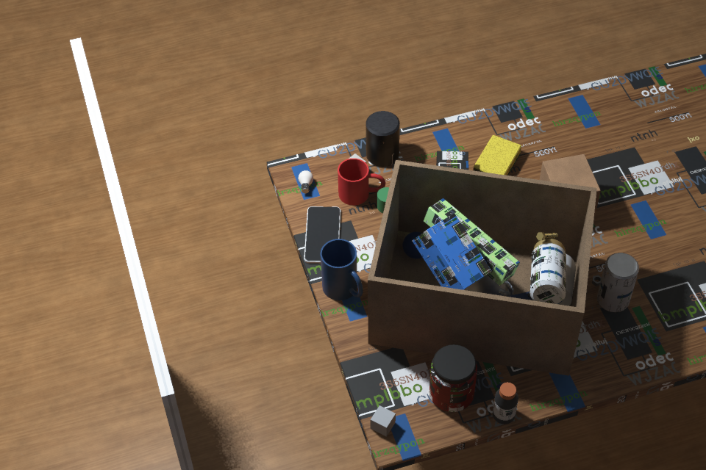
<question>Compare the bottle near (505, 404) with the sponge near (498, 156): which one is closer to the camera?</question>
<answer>The bottle</answer>
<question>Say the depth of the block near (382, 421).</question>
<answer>~2.32 metres</answer>
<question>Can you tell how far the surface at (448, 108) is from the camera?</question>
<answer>~3.80 metres</answer>
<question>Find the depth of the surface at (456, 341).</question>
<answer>~2.40 metres</answer>
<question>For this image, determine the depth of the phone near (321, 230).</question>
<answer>~2.63 metres</answer>
